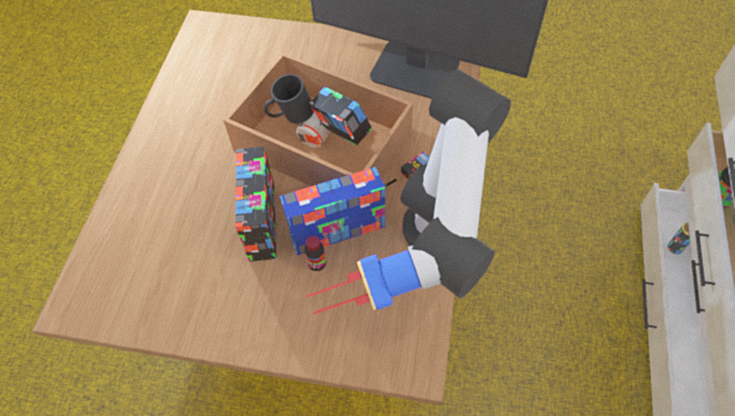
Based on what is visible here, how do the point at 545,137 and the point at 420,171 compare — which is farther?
the point at 545,137

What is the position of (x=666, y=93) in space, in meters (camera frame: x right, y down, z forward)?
(1.224, -0.470, 2.532)

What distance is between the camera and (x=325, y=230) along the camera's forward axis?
137.4 cm

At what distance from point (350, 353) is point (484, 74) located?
1663 millimetres

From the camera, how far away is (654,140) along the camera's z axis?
240.2 centimetres

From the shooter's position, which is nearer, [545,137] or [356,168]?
[356,168]

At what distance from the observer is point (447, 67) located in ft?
5.641

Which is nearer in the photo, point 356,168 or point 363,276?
point 363,276

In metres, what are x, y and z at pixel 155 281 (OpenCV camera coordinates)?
(-0.478, 0.165, 1.396)

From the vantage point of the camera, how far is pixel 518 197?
2.276m

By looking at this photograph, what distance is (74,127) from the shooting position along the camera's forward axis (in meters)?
2.501

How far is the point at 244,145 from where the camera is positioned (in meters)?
1.534

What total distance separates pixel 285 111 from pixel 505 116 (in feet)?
1.853

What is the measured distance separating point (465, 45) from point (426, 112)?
19.8 centimetres

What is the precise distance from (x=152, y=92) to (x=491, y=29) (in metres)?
0.925

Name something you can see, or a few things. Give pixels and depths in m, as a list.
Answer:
- mug [294,107]: 1.483 m
- bottle [315,254]: 1.338 m
- box [336,209]: 1.321 m

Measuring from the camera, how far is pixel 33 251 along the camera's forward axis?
2.196m

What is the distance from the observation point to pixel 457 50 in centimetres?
160.4
